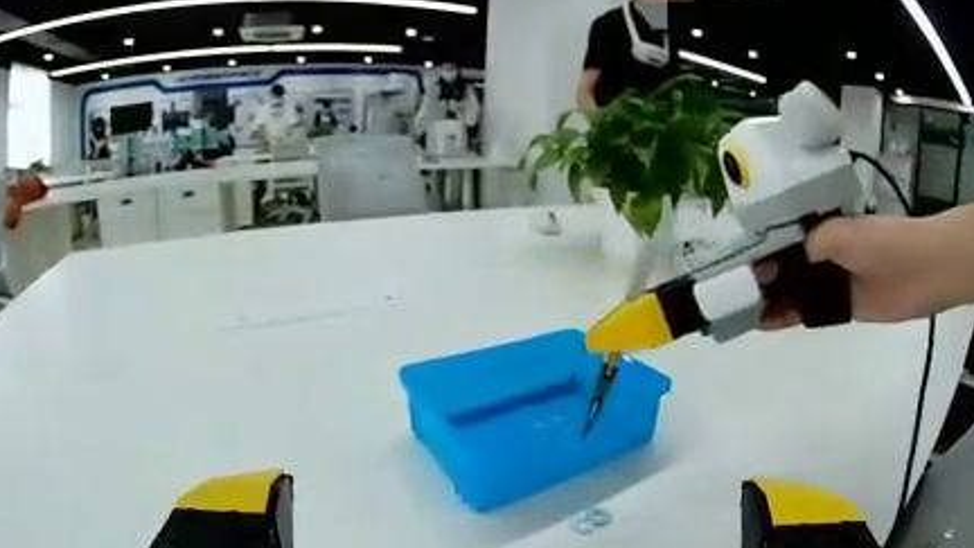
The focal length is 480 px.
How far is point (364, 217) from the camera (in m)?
1.73
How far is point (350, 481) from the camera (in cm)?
27.7
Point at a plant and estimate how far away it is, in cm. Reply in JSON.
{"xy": [643, 147], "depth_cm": 69.8}
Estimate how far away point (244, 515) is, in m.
0.07
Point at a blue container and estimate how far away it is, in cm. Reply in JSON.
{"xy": [499, 413], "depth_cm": 36.7}
